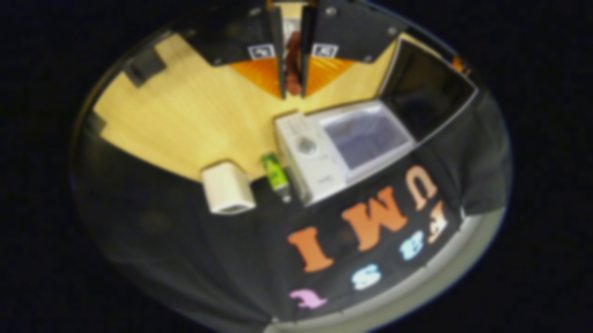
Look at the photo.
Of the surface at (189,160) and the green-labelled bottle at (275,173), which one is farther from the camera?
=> green-labelled bottle at (275,173)
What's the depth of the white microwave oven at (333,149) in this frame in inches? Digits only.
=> 13.9
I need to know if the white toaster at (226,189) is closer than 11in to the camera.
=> No.
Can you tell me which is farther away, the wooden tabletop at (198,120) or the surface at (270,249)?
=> surface at (270,249)
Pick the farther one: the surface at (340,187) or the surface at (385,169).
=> surface at (385,169)
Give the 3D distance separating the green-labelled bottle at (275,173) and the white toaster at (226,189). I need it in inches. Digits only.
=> 7.2
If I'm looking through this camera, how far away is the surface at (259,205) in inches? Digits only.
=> 28.0
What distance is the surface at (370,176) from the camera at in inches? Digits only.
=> 29.3
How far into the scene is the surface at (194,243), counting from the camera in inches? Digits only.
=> 20.6
